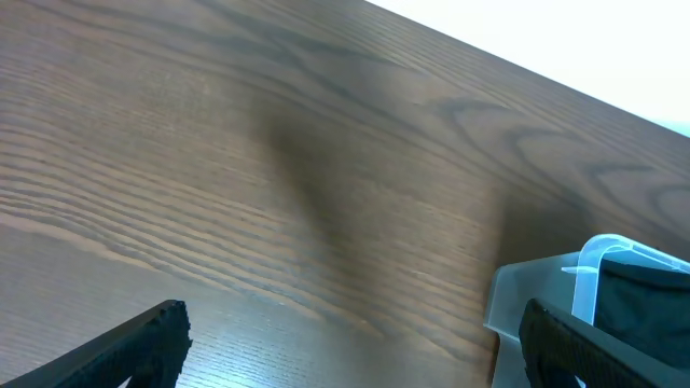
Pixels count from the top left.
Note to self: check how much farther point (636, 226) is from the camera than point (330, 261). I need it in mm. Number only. 81
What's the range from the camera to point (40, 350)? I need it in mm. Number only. 280
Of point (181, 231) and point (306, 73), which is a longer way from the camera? point (306, 73)
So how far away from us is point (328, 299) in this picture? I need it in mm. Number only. 333
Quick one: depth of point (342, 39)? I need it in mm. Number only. 395
